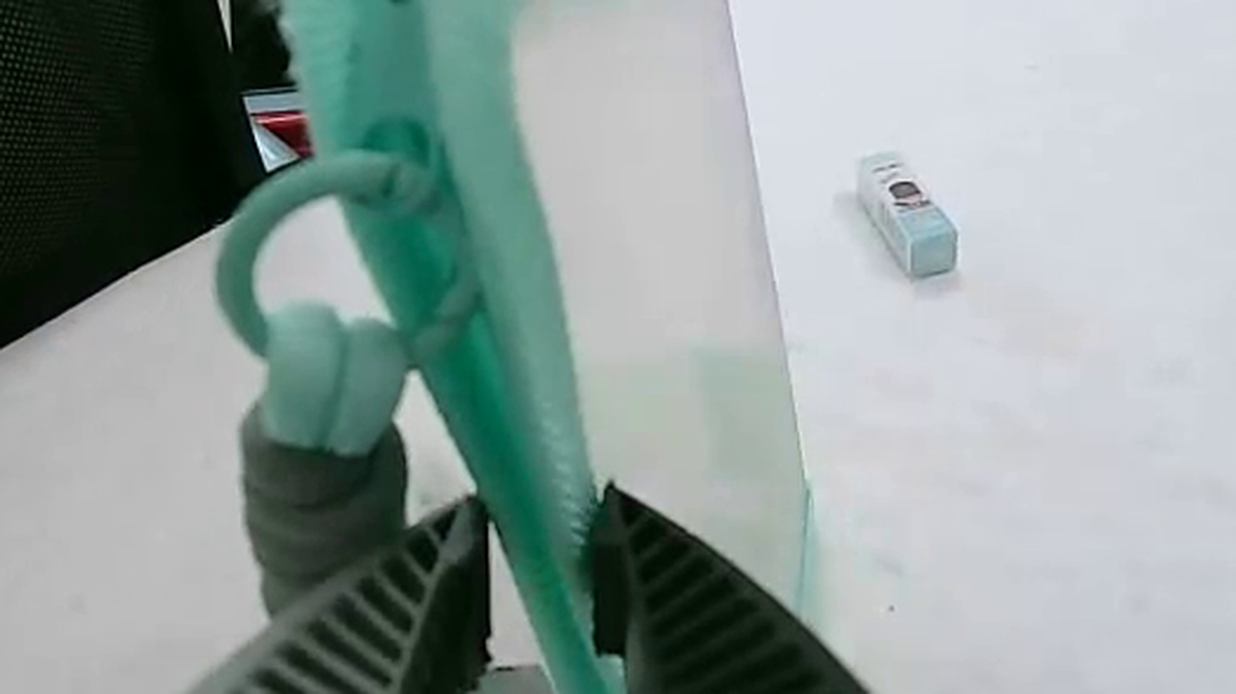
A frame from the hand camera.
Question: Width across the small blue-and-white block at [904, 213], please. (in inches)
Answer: Approx. 0.8 inches.

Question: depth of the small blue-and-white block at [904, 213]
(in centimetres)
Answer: Approx. 37.6 centimetres.

